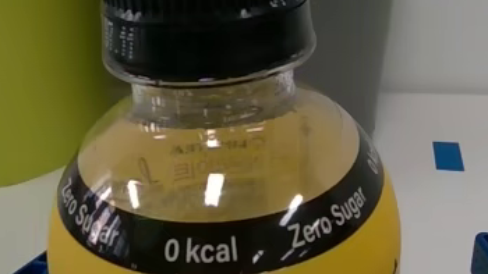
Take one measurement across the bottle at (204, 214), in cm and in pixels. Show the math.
Physical size ≈ 5.4 cm
Endpoints: (53, 214), (396, 214)
Size in the image = 396 - 53 = 343 px
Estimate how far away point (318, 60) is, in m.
0.302
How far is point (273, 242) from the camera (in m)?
0.073
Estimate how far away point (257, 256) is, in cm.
7.2
